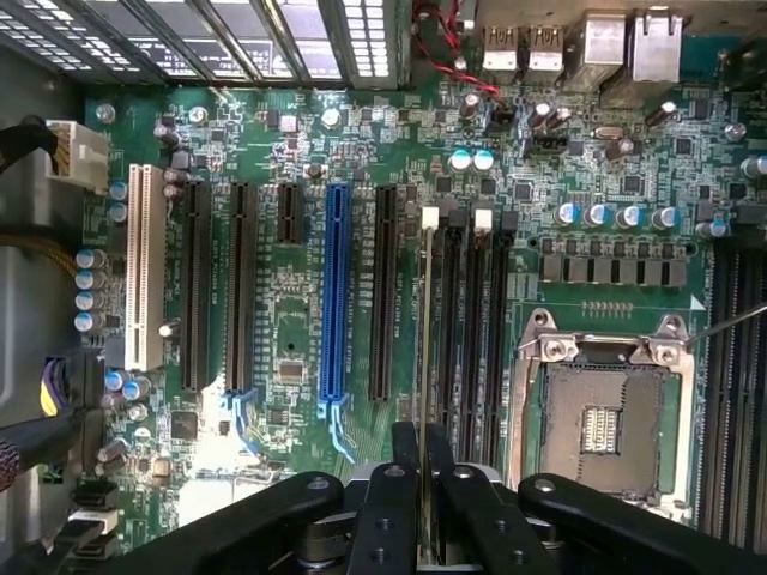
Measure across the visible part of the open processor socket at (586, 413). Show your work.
Actual size ~ 7.7 cm
Edges: (510, 411), (691, 418)
Apparent size = sqrt((691 - 510)**2 + (418 - 411)**2) = 181 px
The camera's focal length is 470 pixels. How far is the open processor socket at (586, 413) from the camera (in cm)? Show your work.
Depth = focal length * actual size / apparent size = 470 * 7.7 / 181 = 20.0 cm
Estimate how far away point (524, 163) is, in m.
0.20
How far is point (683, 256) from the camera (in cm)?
19.8
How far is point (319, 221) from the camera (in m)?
0.20
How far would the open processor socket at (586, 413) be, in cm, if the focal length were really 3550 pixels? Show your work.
Depth = focal length * actual size / apparent size = 3550 * 7.7 / 181 = 151.0 cm
